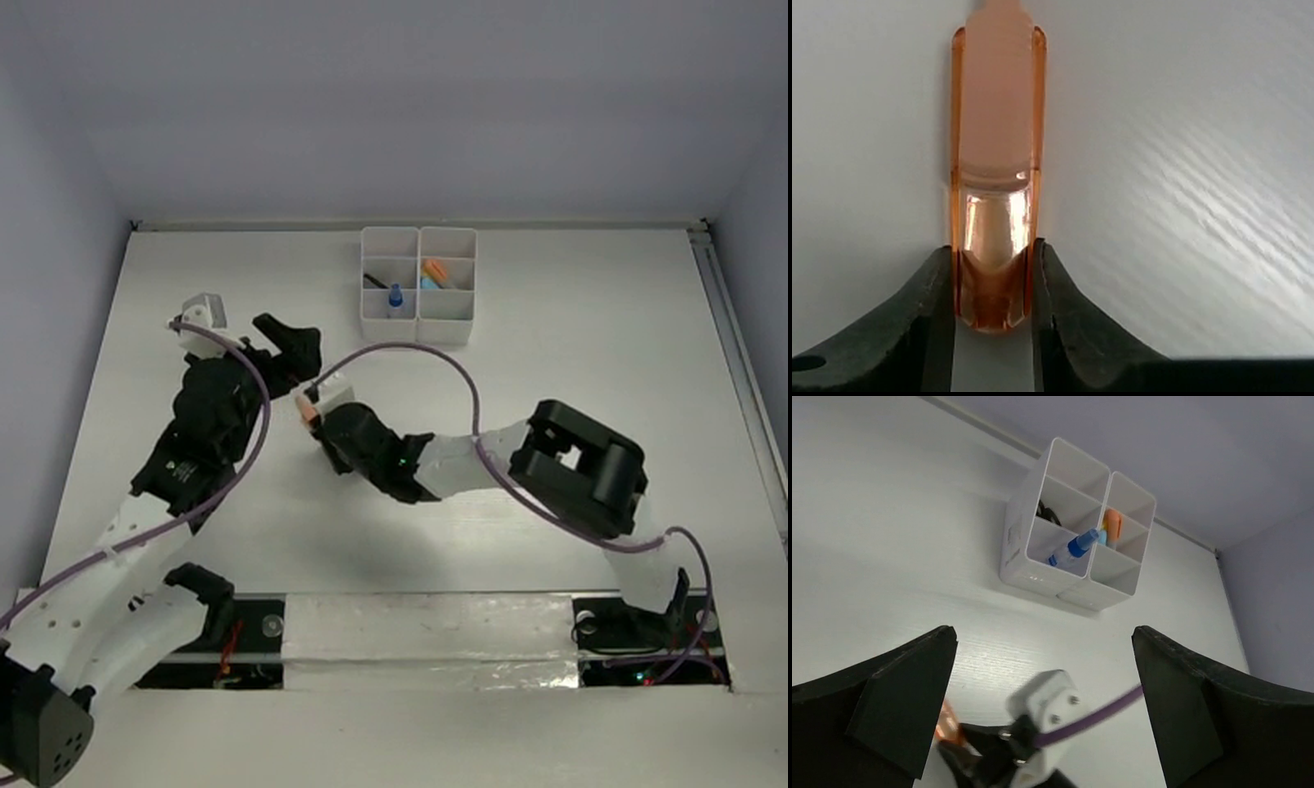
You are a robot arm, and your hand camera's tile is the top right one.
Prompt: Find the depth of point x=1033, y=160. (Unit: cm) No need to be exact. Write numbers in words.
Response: fifteen centimetres

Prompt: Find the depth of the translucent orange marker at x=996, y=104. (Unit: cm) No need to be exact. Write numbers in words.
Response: fifteen centimetres

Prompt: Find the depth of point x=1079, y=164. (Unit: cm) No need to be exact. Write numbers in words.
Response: sixteen centimetres

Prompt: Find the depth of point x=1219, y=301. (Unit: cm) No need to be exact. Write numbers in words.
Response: fifteen centimetres

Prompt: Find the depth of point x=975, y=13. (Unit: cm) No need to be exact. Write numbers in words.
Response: fifteen centimetres

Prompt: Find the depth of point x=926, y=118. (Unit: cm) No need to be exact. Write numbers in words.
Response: fifteen centimetres

